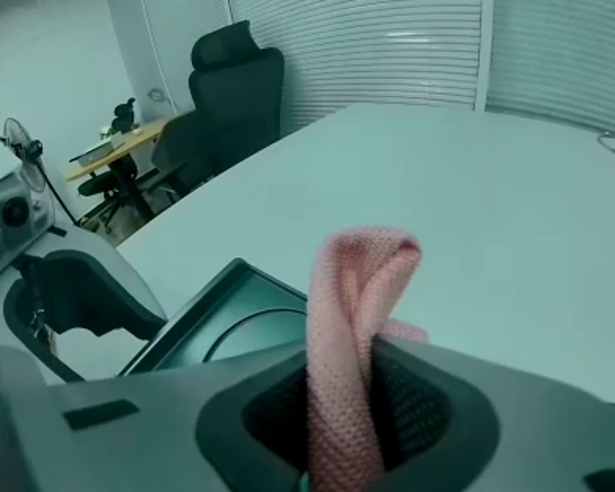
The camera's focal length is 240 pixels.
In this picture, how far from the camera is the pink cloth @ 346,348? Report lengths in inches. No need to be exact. 3 inches.
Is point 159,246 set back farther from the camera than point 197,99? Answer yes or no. No.
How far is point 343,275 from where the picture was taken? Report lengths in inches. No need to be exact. 4 inches.
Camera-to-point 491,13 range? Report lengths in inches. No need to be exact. 12 inches.
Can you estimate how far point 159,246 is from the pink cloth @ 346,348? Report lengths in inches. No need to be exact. 14 inches.
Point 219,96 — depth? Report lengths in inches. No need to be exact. 36 inches.
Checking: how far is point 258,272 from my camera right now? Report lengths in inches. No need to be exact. 6 inches.
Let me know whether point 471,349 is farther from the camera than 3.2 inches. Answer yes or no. Yes.
